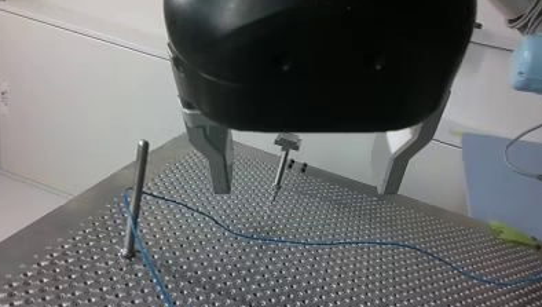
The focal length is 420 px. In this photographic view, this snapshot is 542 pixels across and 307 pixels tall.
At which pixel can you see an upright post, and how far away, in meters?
[135, 194], 0.492 meters

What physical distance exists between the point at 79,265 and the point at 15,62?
1400mm

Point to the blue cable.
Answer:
(308, 244)

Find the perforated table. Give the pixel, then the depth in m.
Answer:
(391, 288), 0.595 m

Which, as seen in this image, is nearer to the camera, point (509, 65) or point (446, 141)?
point (446, 141)

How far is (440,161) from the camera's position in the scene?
131.0 cm

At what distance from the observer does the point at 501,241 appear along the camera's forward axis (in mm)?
822

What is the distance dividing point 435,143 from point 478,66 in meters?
0.354

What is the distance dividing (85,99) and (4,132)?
1.447 ft

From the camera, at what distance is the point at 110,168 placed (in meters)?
1.647

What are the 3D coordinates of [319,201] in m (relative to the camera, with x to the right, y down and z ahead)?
(0.093, 0.092, 0.791)

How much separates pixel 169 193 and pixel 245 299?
0.824 feet

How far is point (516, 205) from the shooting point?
3.374 feet

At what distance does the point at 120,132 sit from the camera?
1.579 metres

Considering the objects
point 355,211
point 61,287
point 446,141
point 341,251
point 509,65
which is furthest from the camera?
point 509,65

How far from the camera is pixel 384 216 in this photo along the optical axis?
2.624 ft

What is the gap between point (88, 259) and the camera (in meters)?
0.504

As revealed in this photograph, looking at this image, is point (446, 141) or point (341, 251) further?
point (446, 141)

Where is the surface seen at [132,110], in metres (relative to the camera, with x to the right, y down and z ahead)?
(-0.504, -0.155, 1.534)

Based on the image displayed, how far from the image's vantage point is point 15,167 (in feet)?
5.784
